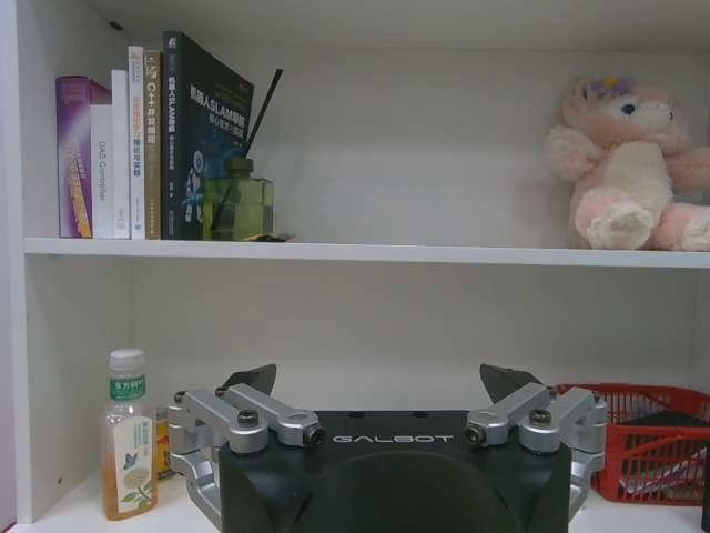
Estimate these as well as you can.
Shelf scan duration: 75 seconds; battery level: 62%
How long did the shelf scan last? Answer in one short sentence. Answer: The shelf scan lasted 75 seconds.
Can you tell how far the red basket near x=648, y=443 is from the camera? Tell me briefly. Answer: It's roughly 56.4 cm from the lens.
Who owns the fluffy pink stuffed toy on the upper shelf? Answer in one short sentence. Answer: The photo can't tell me who owns the stuffed toy.
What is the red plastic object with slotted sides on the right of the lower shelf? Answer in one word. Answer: Basket
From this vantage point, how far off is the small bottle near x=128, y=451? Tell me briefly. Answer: That's 53.5 cm.
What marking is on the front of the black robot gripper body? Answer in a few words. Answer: The word GALBOT in light lettering
